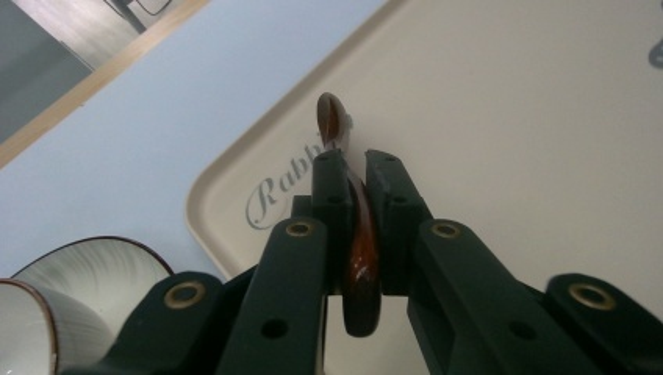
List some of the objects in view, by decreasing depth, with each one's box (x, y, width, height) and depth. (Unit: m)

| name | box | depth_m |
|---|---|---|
| beige tray | [186, 0, 477, 373] | 0.193 |
| white cup | [0, 278, 114, 97] | 0.170 |

